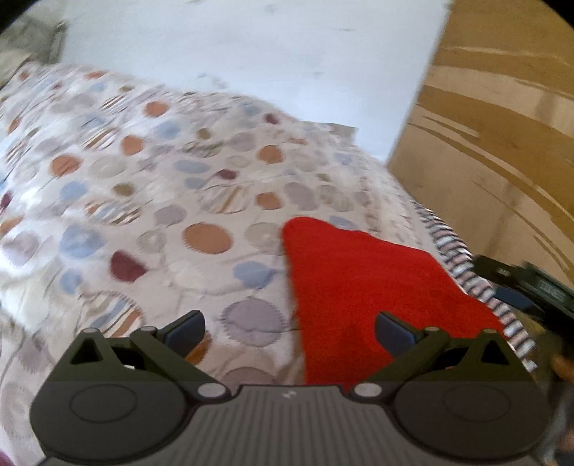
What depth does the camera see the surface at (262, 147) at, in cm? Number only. 54.7
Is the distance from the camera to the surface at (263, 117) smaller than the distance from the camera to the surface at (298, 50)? yes
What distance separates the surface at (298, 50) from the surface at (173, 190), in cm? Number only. 120.9
